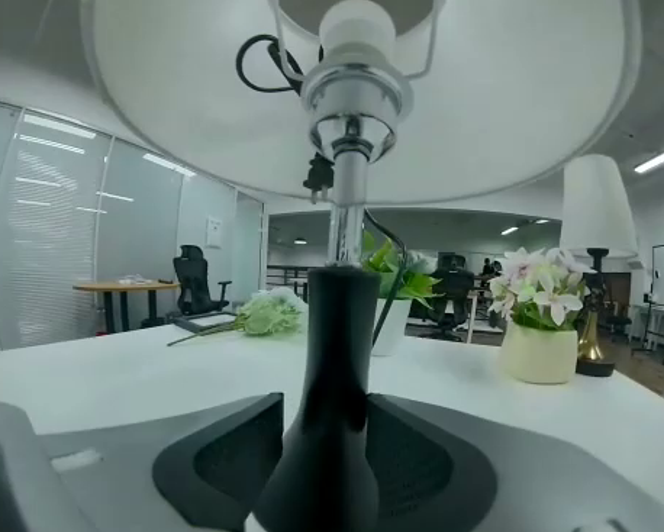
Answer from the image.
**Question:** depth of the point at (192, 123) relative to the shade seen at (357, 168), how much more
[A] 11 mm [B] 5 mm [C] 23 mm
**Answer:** C

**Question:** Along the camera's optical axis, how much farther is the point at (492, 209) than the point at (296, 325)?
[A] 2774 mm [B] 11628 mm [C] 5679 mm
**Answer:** A

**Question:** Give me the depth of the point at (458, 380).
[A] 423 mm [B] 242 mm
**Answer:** B

